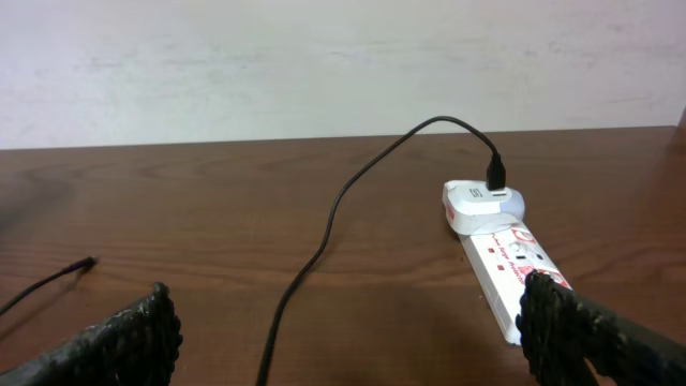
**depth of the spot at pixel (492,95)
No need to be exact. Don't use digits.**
Five hundred seventy-eight millimetres.

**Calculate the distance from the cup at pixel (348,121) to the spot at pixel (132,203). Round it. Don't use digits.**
Not in frame.

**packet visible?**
No.

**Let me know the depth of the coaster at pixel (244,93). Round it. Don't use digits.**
Not in view.

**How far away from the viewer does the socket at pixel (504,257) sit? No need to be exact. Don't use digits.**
Three hundred three millimetres.

